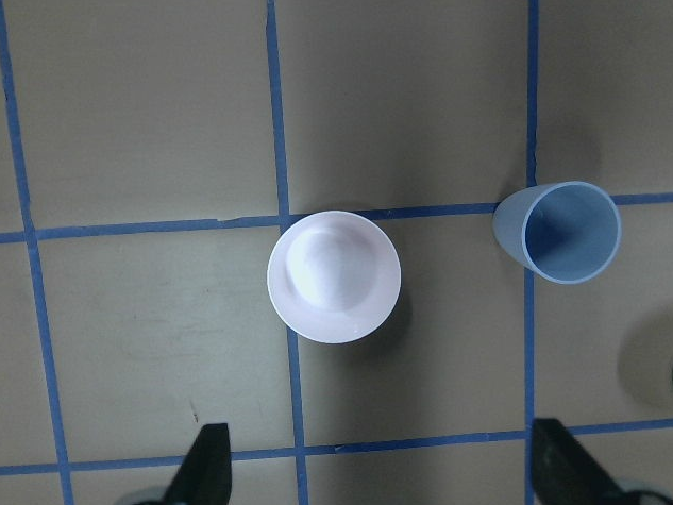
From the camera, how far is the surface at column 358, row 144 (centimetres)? 46.5 centimetres
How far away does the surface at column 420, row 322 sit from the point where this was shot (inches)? 19.4 inches
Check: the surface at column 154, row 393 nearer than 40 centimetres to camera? no
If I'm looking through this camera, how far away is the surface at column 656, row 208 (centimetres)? 48.4 centimetres
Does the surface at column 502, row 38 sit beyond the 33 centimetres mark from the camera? yes
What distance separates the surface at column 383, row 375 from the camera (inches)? 19.6 inches
